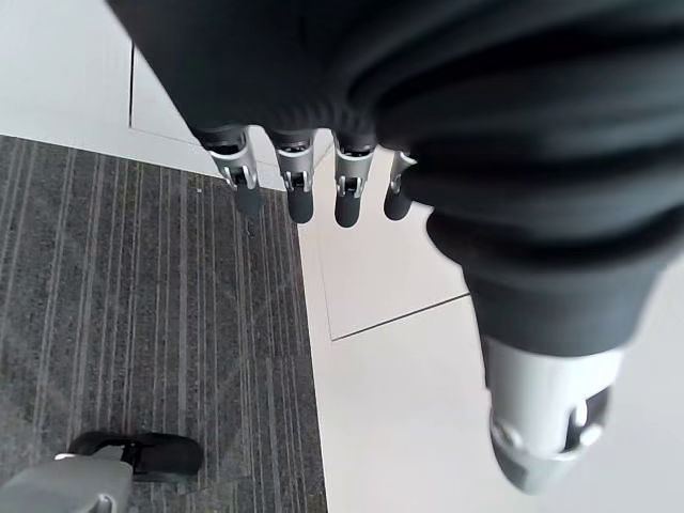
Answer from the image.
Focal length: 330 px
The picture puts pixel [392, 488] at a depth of 21 inches.
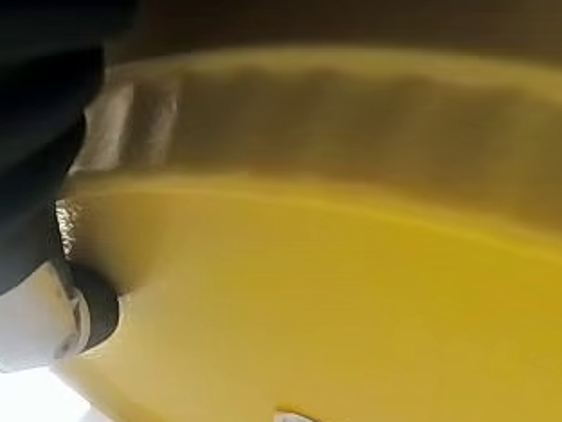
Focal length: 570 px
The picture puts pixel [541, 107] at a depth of 3 inches.
